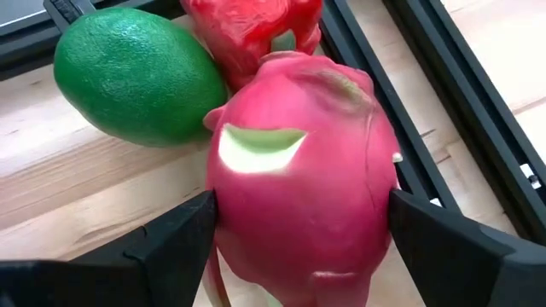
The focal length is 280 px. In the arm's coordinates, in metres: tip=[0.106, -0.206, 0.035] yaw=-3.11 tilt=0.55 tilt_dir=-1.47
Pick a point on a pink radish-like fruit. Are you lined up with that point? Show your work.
Pink radish-like fruit: pixel (303, 170)
Going straight down, the gripper lands at: (305, 200)
Offset right in the image ≈ -0.001 m
Offset up in the image ≈ 0.009 m
Image right, in the arm's axes = (cos(yaw), sin(yaw)) = (cos(-3.11), sin(-3.11)) = (-1.000, -0.032)
Image up, in the arm's axes = (-sin(yaw), cos(yaw)) = (0.032, -1.000)
Move = offset right × image right + offset up × image up = -0.001 × (-1.000, -0.032) + 0.009 × (0.032, -1.000) = (0.001, -0.009) m
Target = tip + move = (0.106, -0.206) + (0.001, -0.009) = (0.107, -0.215) m
Length of the move = √(0.001² + (-0.009)²) = 0.009 m
Lined up (within 0.02 m)? 0.009 < 0.02, so yes
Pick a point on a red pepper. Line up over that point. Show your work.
Red pepper: pixel (256, 30)
Going straight down, the gripper lands at: (305, 200)
Offset right in the image ≈ -0.021 m
Offset up in the image ≈ 0.076 m
Image right, in the arm's axes = (cos(yaw), sin(yaw)) = (cos(-3.11), sin(-3.11)) = (-1.000, -0.032)
Image up, in the arm's axes = (-sin(yaw), cos(yaw)) = (0.032, -1.000)
Move = offset right × image right + offset up × image up = -0.021 × (-1.000, -0.032) + 0.076 × (0.032, -1.000) = (0.023, -0.075) m
Target = tip + move = (0.106, -0.206) + (0.023, -0.075) = (0.129, -0.281) m
Length of the move = √(0.023² + (-0.075)²) = 0.078 m
Lined up before moving (within 0.02 m)? 0.078 ≥ 0.02, so no
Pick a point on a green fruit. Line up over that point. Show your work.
Green fruit: pixel (136, 77)
Going straight down, the gripper lands at: (305, 200)
Offset right in the image ≈ -0.074 m
Offset up in the image ≈ 0.053 m
Image right, in the arm's axes = (cos(yaw), sin(yaw)) = (cos(-3.11), sin(-3.11)) = (-1.000, -0.032)
Image up, in the arm's axes = (-sin(yaw), cos(yaw)) = (0.032, -1.000)
Move = offset right × image right + offset up × image up = -0.074 × (-1.000, -0.032) + 0.053 × (0.032, -1.000) = (0.076, -0.051) m
Target = tip + move = (0.106, -0.206) + (0.076, -0.051) = (0.182, -0.257) m
Length of the move = √(0.076² + (-0.051)²) = 0.092 m
Lined up before moving (within 0.02 m)? 0.092 ≥ 0.02, so no
